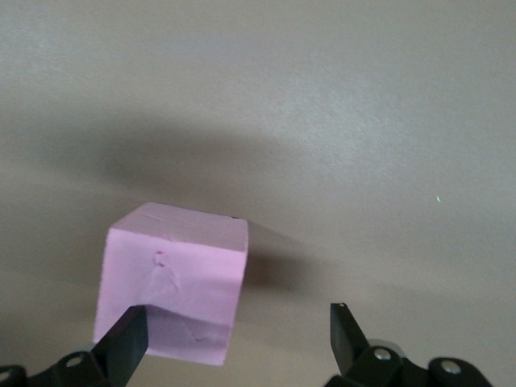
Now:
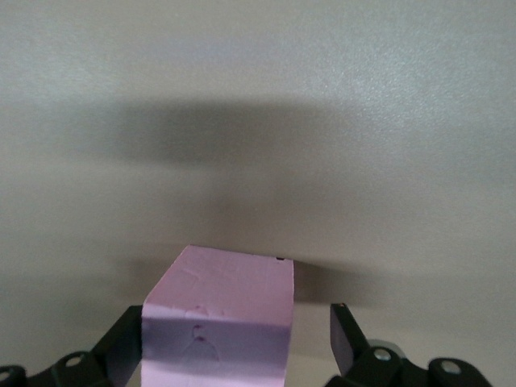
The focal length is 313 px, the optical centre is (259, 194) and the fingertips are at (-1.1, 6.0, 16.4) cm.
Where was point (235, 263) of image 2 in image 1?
[194, 216]
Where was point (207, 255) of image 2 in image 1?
[168, 209]
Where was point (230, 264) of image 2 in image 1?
[190, 216]
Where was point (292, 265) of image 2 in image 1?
[246, 222]
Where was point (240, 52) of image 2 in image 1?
[238, 53]
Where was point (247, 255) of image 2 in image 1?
[205, 213]
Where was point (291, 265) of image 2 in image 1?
[245, 222]
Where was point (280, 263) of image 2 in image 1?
[235, 220]
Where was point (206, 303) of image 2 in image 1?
[168, 234]
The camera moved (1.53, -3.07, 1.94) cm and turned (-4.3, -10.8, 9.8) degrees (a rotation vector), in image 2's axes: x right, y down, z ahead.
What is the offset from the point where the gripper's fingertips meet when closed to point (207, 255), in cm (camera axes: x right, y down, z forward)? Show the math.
In image 1: (168, 209)
Lens distortion: small
Corrected for the turn = (168, 209) rotated by (4.3, 10.8, -9.8) degrees = (231, 195)
Parallax in y = 195 - 255 = -60 px
Pixels from centre = 195 - 194 = 1 px
Depth = (focal length · move down - pixels from centre · move ahead) / parallax = (313 · (-3.07) - 1 · 1.94) / (-60) = (-960.91 - 1.94) / (-60) = -962.85 / (-60) = 16.0 cm
Right of the camera = (x - centre x) · depth / focal length = (207 - 259) · 16.0 / 313 = -2.7 cm
Down from the camera = (y - centre y) · depth / focal length = (255 - 194) · 16.0 / 313 = 3.1 cm
From the fingertips = (right, down, depth) - fingertips = (-2.7, 3.1, 16.0) - (-1.1, 6.0, 16.4) = (-1.6, -2.9, -0.4) cm
Would closing now pinch that exact spot? no
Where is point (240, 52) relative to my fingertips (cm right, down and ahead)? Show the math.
In image 1: (238, 53)
Lens distortion: small
Corrected for the turn = (238, 53) rotated by (4.3, 10.8, -9.8) degrees = (271, 25)
Parallax in x = 271 - 240 = 31 px
Pixels from centre = 271 - 259 = 12 px
Depth = (focal length · move right - pixels from centre · move ahead) / parallax = (313 · 1.53 - 12 · 1.94) / 31 = (478.89 - 23.28) / 31 = 455.61 / 31 = 14.7 cm
Right of the camera = (x - centre x) · depth / focal length = (240 - 259) · 14.7 / 313 = -0.9 cm
Down from the camera = (y - centre y) · depth / focal length = (52 - 194) · 14.7 / 313 = -6.7 cm
From the fingertips = (right, down, depth) - fingertips = (-0.9, -6.7, 14.7) - (-1.1, 6.0, 16.4) = (0.2, -12.7, -1.7) cm
Would closing now pinch that exact spot? no
